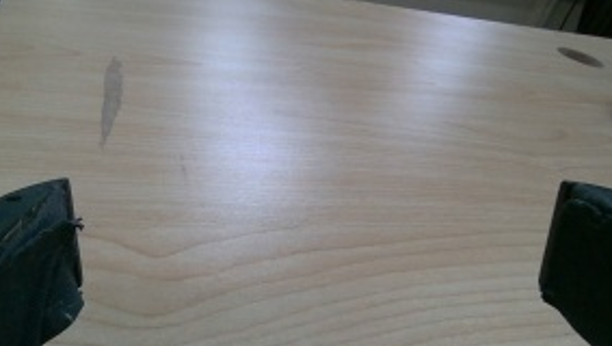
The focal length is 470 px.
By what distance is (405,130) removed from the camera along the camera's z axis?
0.943 feet

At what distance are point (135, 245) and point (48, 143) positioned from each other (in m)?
0.071

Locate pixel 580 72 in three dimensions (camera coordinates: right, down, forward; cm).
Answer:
(26.8, -9.8, 48.9)

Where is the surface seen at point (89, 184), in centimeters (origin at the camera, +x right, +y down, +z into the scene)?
(-8.6, 0.5, 17.9)

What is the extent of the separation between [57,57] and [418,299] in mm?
227

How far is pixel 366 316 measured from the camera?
0.164 meters

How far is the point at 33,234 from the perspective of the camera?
67mm

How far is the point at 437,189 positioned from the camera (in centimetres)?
24.3

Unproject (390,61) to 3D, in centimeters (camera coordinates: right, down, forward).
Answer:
(6.5, -8.7, 37.9)

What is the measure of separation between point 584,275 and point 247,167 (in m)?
0.153

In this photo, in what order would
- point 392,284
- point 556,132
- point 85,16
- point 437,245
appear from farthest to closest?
1. point 556,132
2. point 85,16
3. point 437,245
4. point 392,284

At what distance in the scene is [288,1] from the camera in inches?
17.48

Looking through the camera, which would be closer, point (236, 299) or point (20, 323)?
point (20, 323)

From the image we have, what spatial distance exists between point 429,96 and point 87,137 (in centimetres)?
23.3

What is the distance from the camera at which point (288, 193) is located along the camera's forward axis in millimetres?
208

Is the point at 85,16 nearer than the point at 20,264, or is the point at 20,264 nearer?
the point at 20,264

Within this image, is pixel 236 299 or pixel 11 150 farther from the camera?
pixel 11 150

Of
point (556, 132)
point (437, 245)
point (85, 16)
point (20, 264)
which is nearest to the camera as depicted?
point (20, 264)

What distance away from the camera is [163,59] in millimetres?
283

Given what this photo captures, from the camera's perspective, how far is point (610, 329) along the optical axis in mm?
79

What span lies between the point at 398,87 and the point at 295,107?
0.098m

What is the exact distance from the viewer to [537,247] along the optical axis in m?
0.224

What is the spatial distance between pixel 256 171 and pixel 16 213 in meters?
0.149
